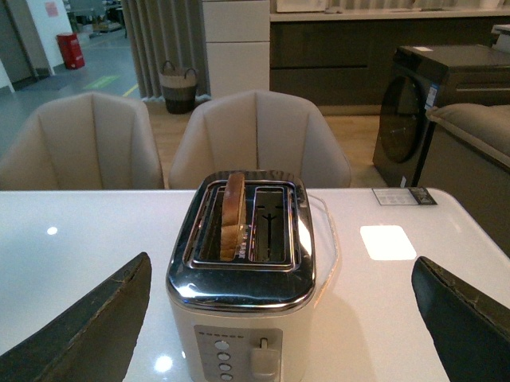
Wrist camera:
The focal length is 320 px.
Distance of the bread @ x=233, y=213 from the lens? I'd say 34.4 cm.
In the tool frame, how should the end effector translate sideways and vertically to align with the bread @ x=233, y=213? Go 3.3 cm left and 12.1 cm down.
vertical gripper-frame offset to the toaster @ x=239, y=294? Nudge it 15.3 cm down.
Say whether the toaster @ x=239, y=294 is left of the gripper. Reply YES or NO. YES.
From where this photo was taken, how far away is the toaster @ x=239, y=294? 28.8 cm or so.
